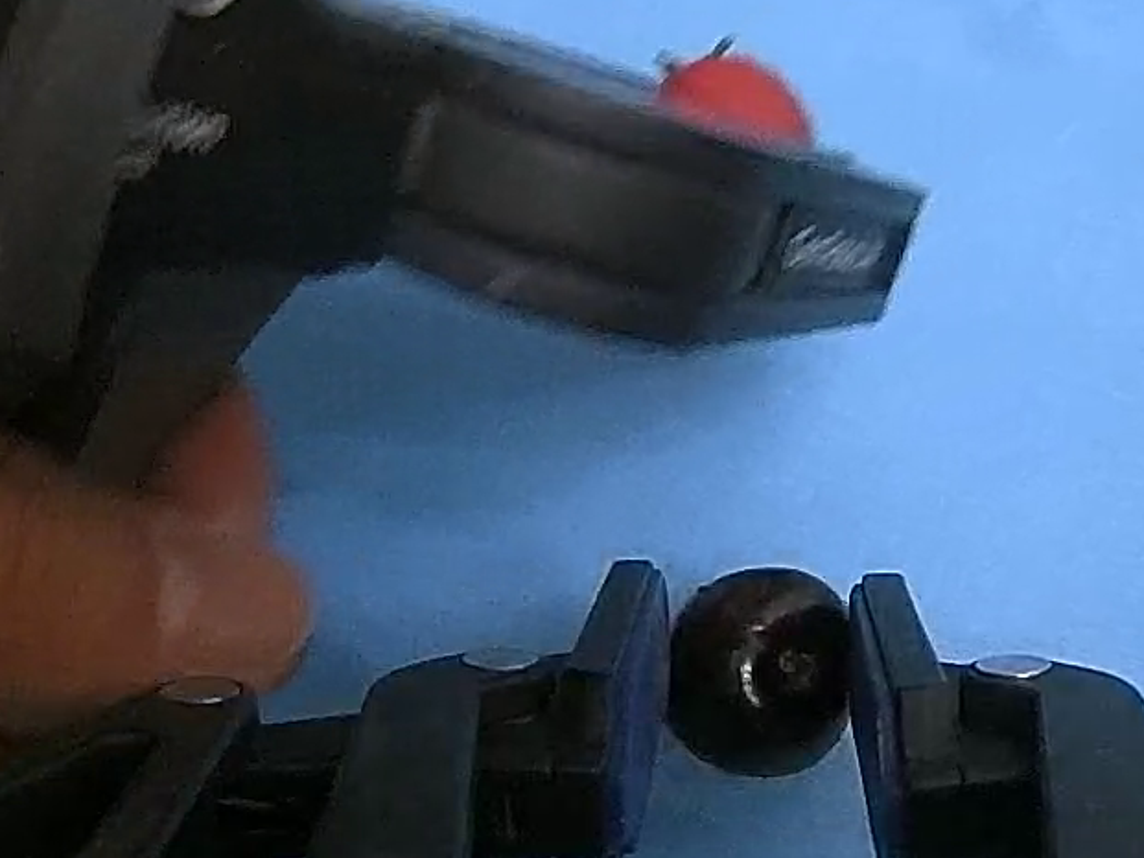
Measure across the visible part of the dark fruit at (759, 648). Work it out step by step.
Real size ≈ 2.0 cm
Edges: (759, 569), (759, 776)
Size in pixels = 776 − 569 = 207 px
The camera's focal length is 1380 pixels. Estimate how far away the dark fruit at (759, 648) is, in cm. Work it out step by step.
Distance from the camera = focal length × real size ÷ size in pixels = 1380 × 2.0 ÷ 207 = 13.3 cm
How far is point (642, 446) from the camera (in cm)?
23.6
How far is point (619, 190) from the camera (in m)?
0.111
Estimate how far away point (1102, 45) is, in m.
0.317
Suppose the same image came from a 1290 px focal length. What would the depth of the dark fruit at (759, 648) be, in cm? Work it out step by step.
Distance from the camera = focal length × real size ÷ size in pixels = 1290 × 2.0 ÷ 207 = 12.5 cm
